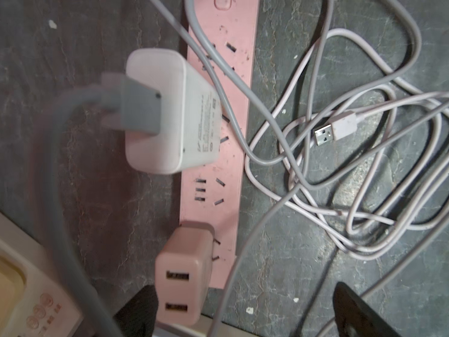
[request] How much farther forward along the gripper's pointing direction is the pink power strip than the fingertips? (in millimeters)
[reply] about 98 millimeters
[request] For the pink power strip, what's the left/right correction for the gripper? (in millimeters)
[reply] left by 11 millimeters
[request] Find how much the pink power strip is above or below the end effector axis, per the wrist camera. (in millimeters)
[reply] up by 116 millimeters
